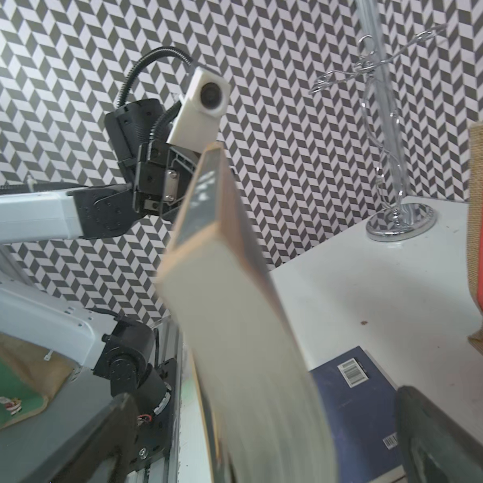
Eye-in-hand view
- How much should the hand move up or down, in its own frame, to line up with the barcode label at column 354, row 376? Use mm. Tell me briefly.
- Move 204 mm down.
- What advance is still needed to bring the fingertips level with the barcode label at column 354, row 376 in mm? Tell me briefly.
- 183 mm along the approach axis.
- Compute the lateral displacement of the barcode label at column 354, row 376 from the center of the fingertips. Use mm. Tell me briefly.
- 144 mm right.
